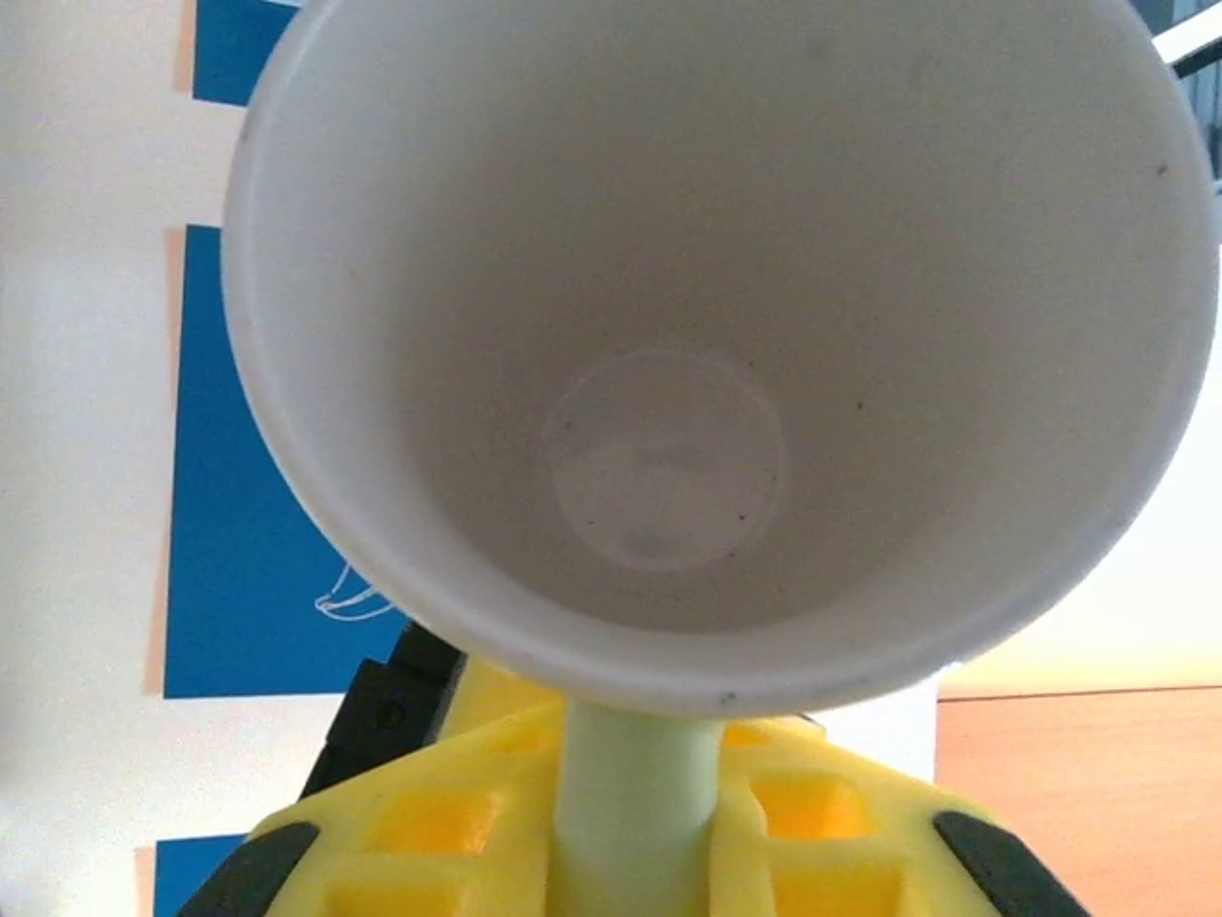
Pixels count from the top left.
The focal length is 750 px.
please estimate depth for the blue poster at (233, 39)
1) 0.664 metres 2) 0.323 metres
1

